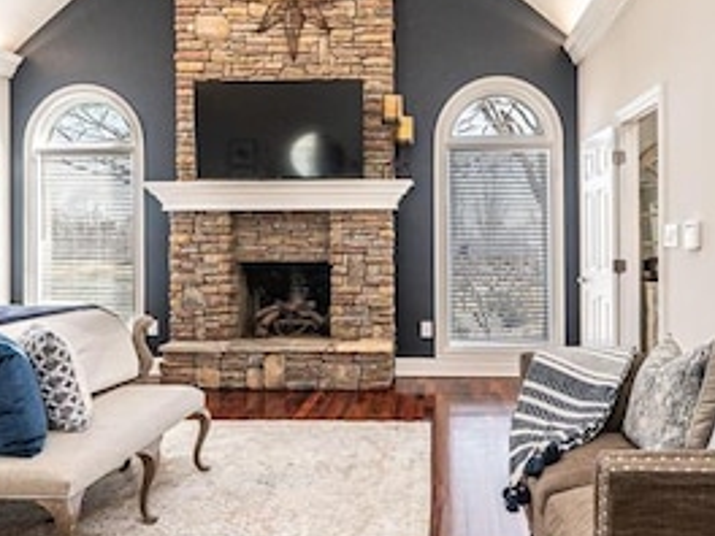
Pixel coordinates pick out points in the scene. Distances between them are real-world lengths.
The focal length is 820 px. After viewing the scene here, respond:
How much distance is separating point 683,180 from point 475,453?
5.98ft

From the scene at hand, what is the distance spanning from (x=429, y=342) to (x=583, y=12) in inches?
116

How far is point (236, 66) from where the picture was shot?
6868mm

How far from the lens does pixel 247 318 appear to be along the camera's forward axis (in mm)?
7101

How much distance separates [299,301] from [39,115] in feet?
9.35

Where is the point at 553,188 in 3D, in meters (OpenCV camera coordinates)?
(1.67, -0.68, 6.84)

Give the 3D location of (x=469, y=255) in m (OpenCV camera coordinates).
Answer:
(0.97, -0.11, 6.98)

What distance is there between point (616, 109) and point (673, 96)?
4.44 ft

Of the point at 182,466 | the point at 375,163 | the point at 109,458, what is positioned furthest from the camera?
the point at 375,163

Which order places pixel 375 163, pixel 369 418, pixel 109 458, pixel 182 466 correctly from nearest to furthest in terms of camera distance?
1. pixel 109 458
2. pixel 182 466
3. pixel 369 418
4. pixel 375 163

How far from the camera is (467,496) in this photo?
3778 millimetres

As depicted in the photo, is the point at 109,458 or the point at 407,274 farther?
the point at 407,274

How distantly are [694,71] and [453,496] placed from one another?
222 centimetres

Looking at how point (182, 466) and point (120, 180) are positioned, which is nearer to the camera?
point (182, 466)

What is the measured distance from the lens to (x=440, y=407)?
5.60 meters

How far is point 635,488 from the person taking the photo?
5.32ft

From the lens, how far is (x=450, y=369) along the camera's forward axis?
6.94 metres

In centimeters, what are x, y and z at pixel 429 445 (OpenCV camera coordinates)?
(41, 99, 465)

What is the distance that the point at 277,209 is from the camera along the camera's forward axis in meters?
6.75

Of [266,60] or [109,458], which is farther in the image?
[266,60]

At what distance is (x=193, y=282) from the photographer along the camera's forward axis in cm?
685

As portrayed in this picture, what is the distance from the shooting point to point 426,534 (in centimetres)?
328

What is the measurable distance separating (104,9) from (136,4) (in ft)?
0.97
